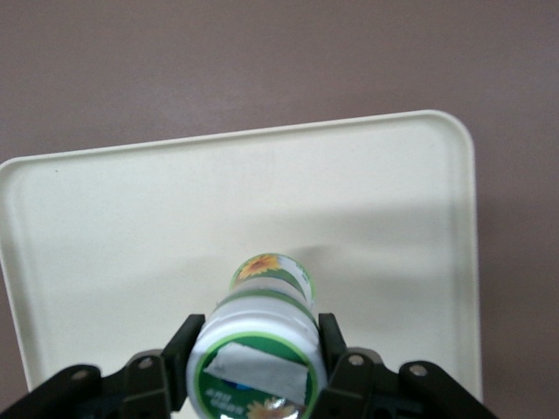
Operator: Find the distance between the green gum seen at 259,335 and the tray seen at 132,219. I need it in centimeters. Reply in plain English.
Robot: The green gum seen at 259,335 and the tray seen at 132,219 are 20.0 cm apart.
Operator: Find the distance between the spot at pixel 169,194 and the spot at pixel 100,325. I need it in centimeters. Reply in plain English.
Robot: The spot at pixel 169,194 and the spot at pixel 100,325 are 13.4 cm apart.
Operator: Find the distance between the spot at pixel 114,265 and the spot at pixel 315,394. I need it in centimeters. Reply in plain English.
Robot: The spot at pixel 114,265 and the spot at pixel 315,394 are 22.4 cm apart.
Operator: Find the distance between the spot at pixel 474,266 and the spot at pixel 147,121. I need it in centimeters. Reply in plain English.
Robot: The spot at pixel 474,266 and the spot at pixel 147,121 are 28.6 cm apart.
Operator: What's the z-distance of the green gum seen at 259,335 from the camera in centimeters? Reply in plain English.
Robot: As far as I can tell, the green gum seen at 259,335 is 12.0 cm from the camera.
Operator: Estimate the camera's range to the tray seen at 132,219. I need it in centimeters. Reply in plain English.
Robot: From the lens, the tray seen at 132,219 is about 27.8 cm away.
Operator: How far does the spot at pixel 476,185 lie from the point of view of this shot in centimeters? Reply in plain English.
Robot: From the lens, the spot at pixel 476,185 is about 26.3 cm away.
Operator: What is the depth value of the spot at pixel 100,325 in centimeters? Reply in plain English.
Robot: From the lens, the spot at pixel 100,325 is about 29.2 cm away.
